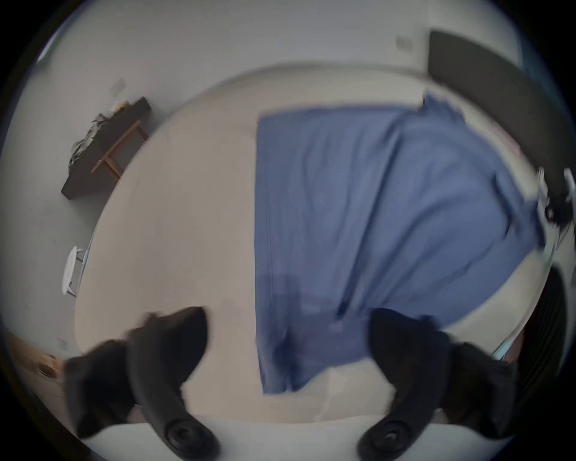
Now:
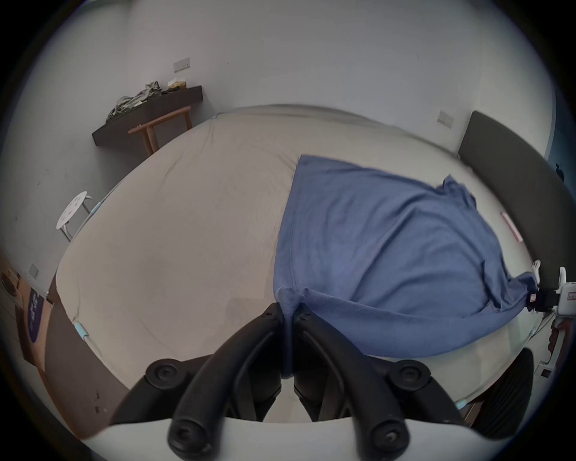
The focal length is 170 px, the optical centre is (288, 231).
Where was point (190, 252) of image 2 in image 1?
[174, 264]
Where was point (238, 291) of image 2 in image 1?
[231, 288]
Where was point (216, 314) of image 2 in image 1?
[217, 321]
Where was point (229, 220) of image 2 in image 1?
[201, 213]
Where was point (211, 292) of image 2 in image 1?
[205, 298]
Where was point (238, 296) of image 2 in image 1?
[233, 294]
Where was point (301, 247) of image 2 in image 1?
[284, 214]
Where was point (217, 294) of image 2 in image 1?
[211, 299]
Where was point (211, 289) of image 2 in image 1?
[204, 295]
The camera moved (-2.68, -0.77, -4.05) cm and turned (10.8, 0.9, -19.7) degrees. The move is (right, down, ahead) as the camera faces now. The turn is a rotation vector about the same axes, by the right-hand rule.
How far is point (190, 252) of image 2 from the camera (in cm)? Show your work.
In image 1: (174, 264)
Lens distortion: too large to triangulate
Depth ≈ 24.0 cm
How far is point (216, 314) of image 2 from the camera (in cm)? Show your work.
In image 1: (217, 321)
Lens distortion: too large to triangulate
Depth ≈ 18.4 cm
